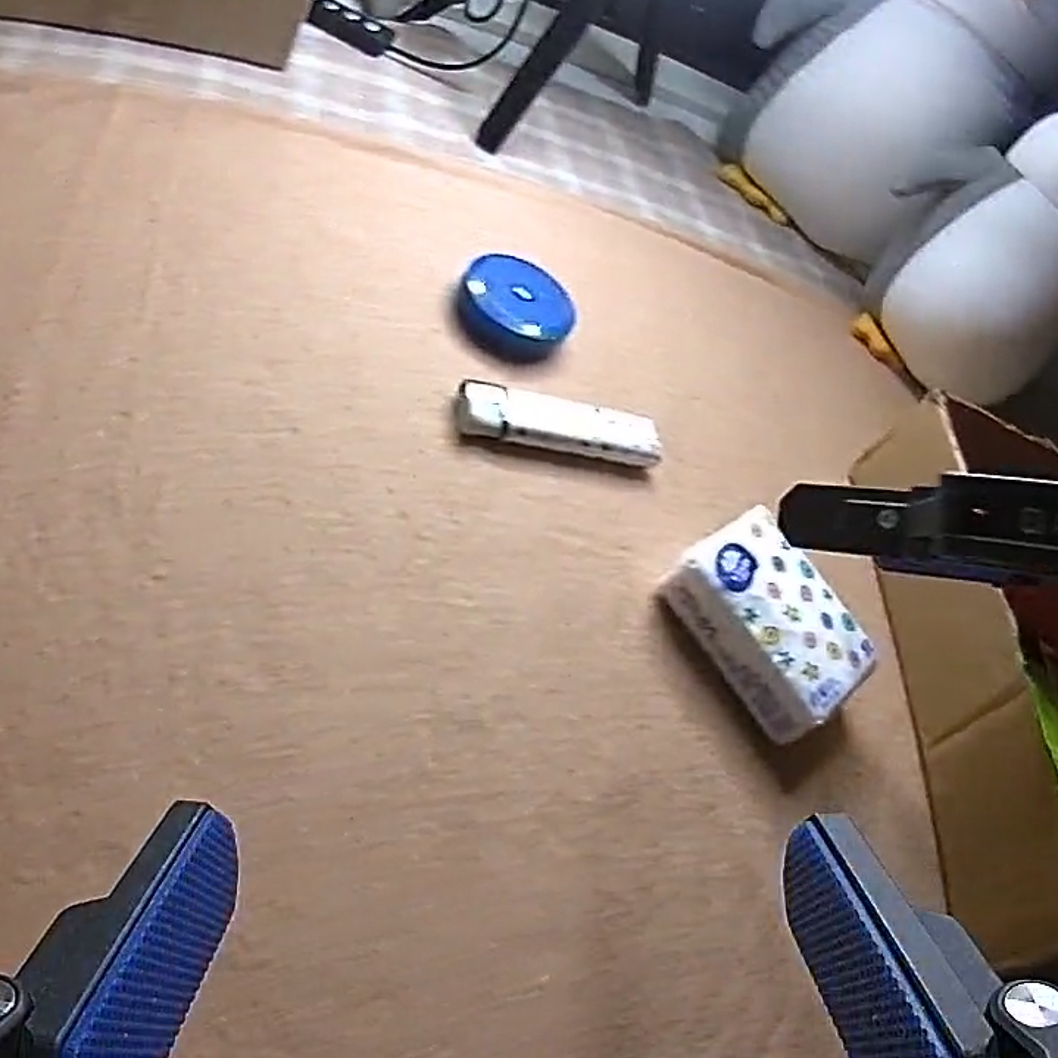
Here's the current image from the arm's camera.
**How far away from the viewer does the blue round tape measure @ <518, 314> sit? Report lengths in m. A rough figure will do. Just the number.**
0.35

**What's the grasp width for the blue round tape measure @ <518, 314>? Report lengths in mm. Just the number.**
47

